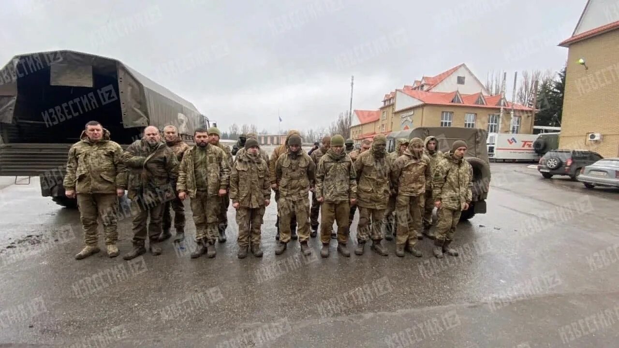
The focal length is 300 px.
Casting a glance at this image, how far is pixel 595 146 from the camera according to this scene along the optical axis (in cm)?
1719

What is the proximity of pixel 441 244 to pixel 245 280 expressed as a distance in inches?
112

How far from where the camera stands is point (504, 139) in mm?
24203

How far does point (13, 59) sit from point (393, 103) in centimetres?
3907

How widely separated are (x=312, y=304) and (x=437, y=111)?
111 feet

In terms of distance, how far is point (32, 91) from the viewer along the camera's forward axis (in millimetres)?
5926

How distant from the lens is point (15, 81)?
5.29 m

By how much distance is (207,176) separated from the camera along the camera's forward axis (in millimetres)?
4180

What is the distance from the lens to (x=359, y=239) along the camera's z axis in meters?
4.42

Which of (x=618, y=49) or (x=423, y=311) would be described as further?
(x=618, y=49)

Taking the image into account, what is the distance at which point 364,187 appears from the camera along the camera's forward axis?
4340mm

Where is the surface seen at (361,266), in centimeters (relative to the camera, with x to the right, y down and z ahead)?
(69, 122, 392)

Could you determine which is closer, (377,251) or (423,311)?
(423,311)

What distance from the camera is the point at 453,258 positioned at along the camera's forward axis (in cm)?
423

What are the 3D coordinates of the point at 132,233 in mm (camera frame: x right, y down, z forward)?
(-3053, 1020, 5105)

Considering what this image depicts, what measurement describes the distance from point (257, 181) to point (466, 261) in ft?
10.3

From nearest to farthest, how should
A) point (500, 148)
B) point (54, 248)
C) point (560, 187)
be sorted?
1. point (54, 248)
2. point (560, 187)
3. point (500, 148)

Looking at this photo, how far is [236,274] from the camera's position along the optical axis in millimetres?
3621

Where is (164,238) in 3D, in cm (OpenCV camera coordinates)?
(-234, 104, 479)

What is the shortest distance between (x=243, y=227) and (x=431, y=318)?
255 centimetres

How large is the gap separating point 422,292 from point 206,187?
3.07 m

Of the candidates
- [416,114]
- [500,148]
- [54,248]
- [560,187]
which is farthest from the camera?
[416,114]

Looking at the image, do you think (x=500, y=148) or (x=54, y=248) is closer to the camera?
(x=54, y=248)
